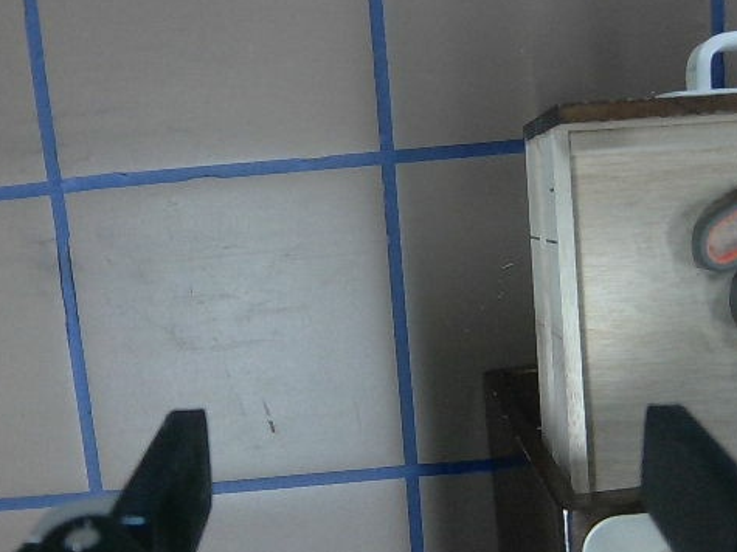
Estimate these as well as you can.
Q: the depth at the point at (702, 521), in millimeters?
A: ~121 millimeters
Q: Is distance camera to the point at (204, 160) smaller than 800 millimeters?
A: Yes
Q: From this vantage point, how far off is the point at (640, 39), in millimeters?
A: ~508 millimeters
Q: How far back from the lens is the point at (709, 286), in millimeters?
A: ~396 millimeters
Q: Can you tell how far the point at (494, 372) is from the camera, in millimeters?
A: ~532 millimeters
